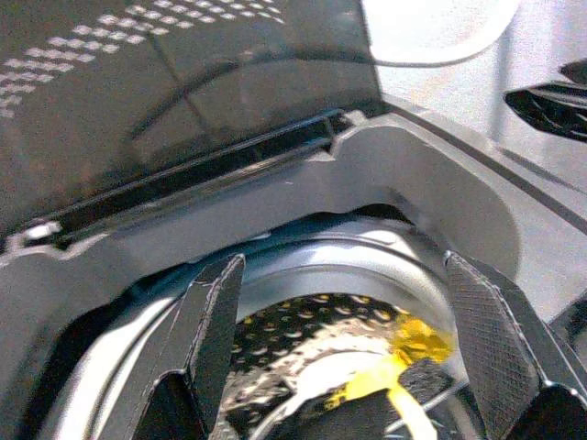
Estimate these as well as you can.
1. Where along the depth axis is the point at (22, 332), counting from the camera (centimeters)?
33.8 cm
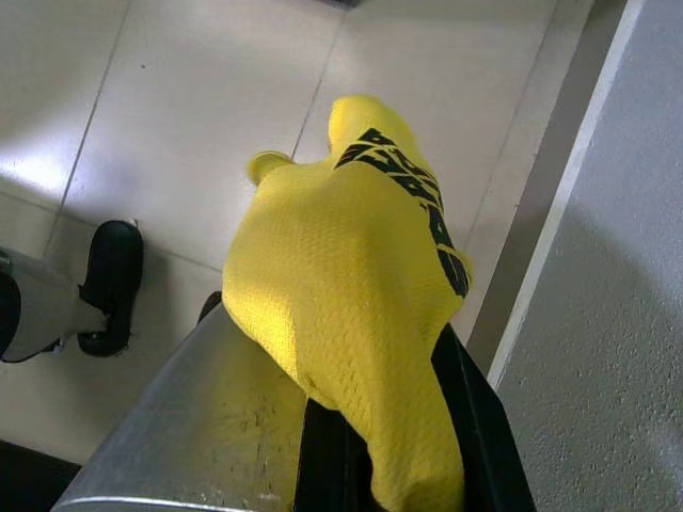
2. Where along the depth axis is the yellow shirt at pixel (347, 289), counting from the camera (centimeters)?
6.6 cm
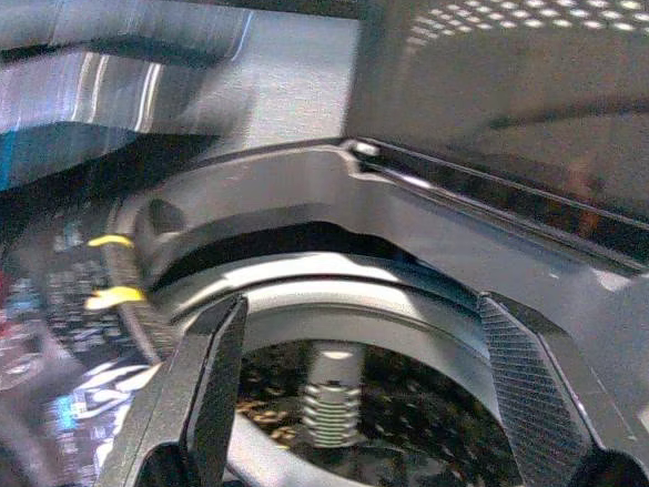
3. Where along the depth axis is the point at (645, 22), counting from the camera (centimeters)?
29.1 cm
